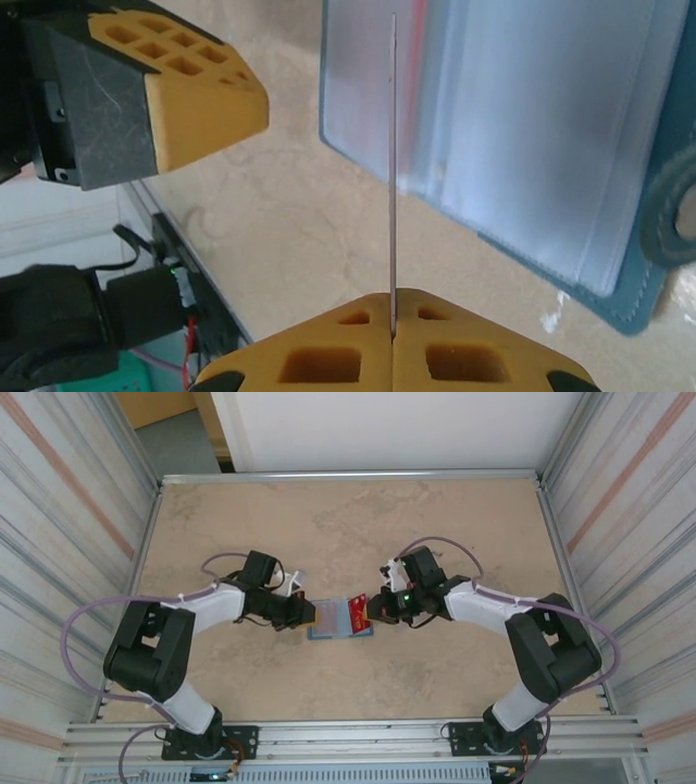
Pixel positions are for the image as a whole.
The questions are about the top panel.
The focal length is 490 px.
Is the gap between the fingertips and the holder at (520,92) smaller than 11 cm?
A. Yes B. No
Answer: A.
